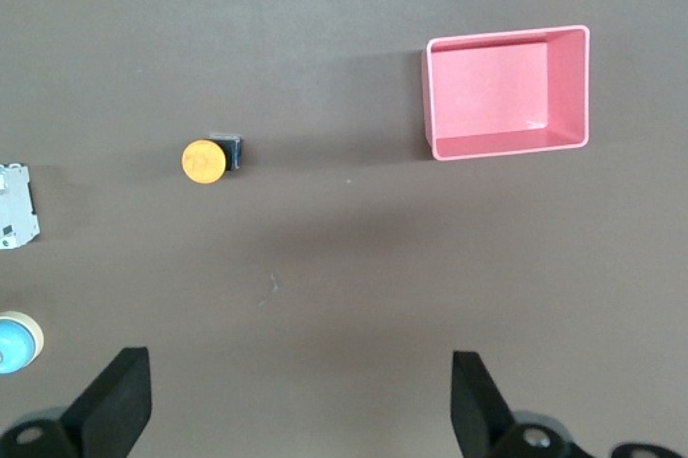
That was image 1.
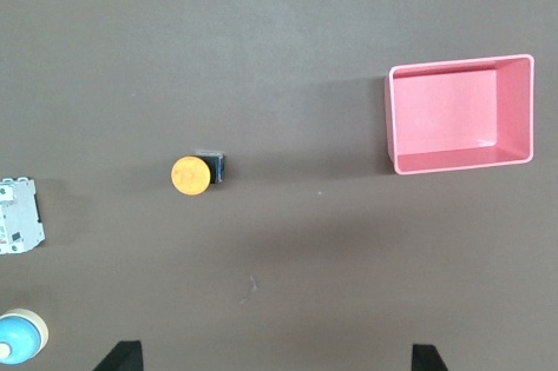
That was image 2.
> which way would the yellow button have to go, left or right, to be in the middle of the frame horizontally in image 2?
right
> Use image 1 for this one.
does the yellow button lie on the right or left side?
left
